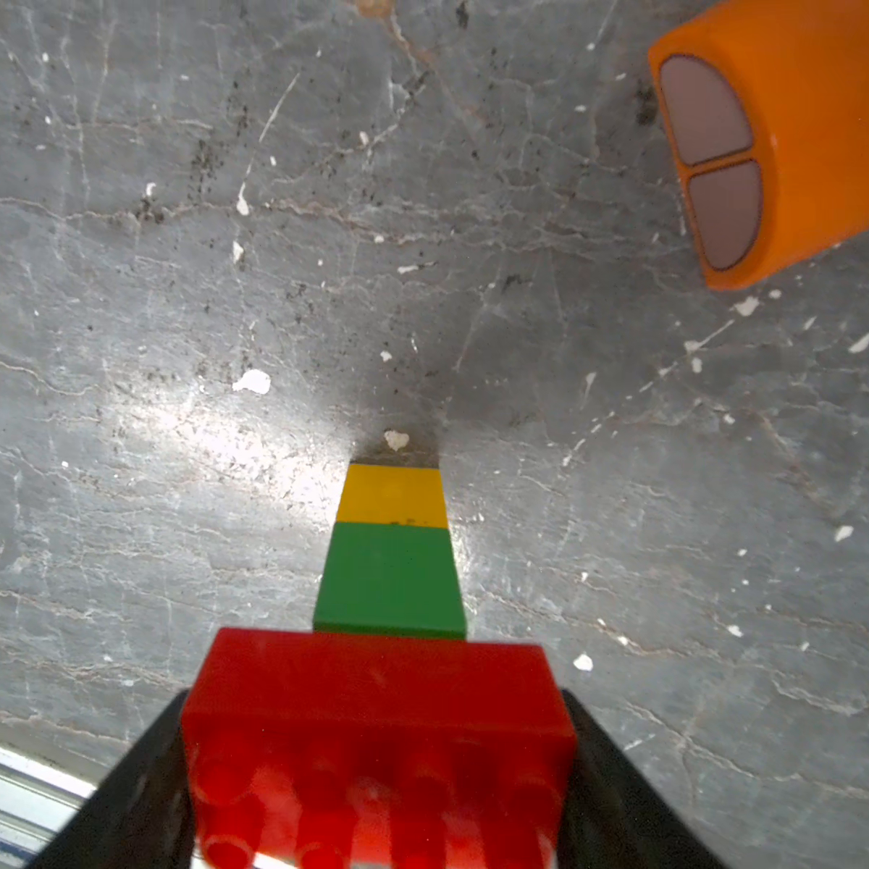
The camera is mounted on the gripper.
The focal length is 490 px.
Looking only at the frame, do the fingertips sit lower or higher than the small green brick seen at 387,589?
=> Lower.
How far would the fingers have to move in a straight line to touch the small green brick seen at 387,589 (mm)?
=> 23mm.
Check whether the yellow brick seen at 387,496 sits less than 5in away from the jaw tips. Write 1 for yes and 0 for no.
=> 1
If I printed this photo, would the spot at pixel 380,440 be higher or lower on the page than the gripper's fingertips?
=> Higher.
